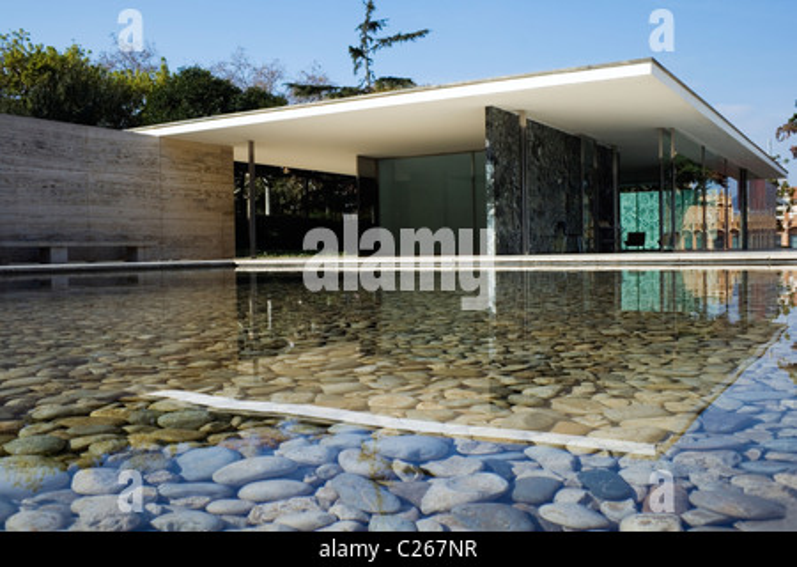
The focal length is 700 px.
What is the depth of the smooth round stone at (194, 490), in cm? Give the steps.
Edges: (157, 490), (230, 489)
Real size ≈ 16.5 cm
Apparent size = √((230 - 157)² + (490 - 489)²) = 73 px
Depth = focal length × real size / apparent size = 700 × 16.5 / 73 = 158.2 cm
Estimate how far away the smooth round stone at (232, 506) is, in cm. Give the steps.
Edges: (205, 506), (253, 506)
Real size ≈ 10.2 cm
Apparent size = 253 - 205 = 48 px
Depth = focal length × real size / apparent size = 700 × 10.2 / 48 = 148.7 cm
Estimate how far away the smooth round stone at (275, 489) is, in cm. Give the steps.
Edges: (237, 495), (310, 485)
Real size ≈ 16.4 cm
Apparent size = √((310 - 237)² + (495 - 485)²) = 74 px
Depth = focal length × real size / apparent size = 700 × 16.4 / 74 = 155.1 cm
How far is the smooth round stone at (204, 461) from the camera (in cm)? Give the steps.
Edges: (175, 461), (241, 456)
Real size ≈ 16.8 cm
Apparent size = √((241 - 175)² + (461 - 456)²) = 66 px
Depth = focal length × real size / apparent size = 700 × 16.8 / 66 = 178.2 cm
